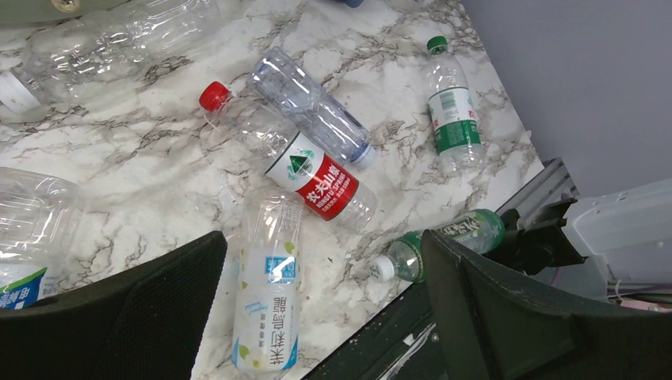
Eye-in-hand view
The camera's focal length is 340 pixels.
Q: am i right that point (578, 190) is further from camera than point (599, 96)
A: yes
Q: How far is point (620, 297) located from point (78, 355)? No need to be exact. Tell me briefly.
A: I'd say 91cm.
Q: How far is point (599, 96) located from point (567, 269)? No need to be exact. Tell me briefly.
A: It's about 32cm.
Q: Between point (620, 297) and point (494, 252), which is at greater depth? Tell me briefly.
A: Point (620, 297) is deeper.
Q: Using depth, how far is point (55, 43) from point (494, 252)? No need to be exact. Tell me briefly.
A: Estimated: 59cm.
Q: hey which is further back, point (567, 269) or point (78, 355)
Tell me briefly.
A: The more distant is point (567, 269).
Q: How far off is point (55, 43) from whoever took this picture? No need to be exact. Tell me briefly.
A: 33cm or so.
